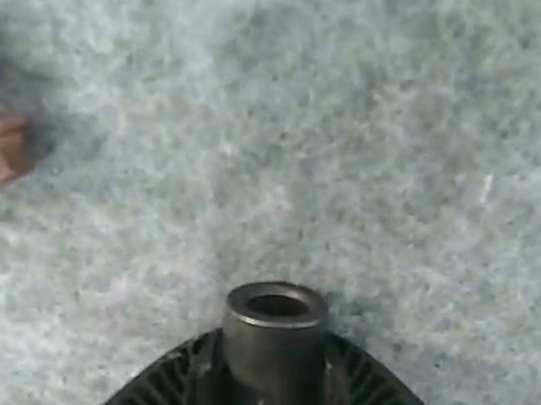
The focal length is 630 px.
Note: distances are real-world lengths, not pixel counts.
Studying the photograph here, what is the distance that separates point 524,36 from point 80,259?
8.3 cm

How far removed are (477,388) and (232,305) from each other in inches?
2.05

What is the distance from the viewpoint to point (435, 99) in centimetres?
10.3

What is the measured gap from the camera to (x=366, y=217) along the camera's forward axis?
0.358ft

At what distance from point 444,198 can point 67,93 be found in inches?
2.55

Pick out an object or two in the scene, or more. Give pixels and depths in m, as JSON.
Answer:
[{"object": "dark sleeve", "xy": [273, 319], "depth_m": 0.101}]

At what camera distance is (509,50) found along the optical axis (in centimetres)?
10.1

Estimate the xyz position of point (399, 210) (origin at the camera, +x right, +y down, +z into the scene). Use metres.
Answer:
(0.022, 0.001, 0.109)

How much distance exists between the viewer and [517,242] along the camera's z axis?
0.11 metres

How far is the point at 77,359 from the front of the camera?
0.390 feet

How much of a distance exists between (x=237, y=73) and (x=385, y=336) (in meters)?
0.05

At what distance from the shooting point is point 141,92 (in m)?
0.10

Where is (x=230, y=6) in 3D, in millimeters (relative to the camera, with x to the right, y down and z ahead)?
(-6, -30, 100)

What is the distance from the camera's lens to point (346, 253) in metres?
0.11

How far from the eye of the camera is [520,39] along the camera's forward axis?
0.10 meters
